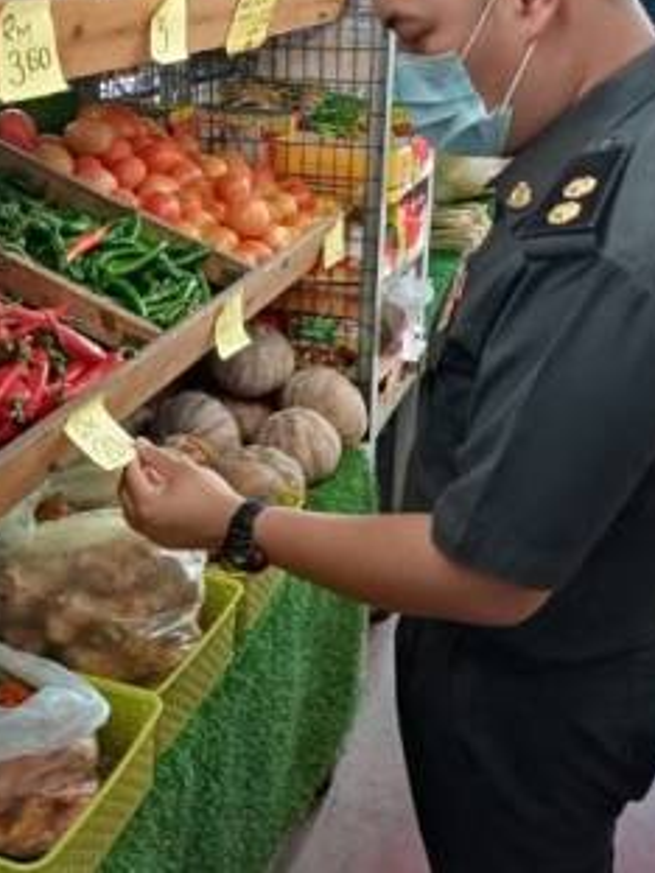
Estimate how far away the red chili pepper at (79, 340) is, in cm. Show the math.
Endpoints: (54, 325), (109, 362)
Real size ≈ 10.8 cm
Apparent size = √((109 - 54)² + (362 - 325)²) = 66 px
Focal length ≈ 1400 px
Distance = focal length · real size / apparent size = 1400 · 10.8 / 66 = 229.1 cm
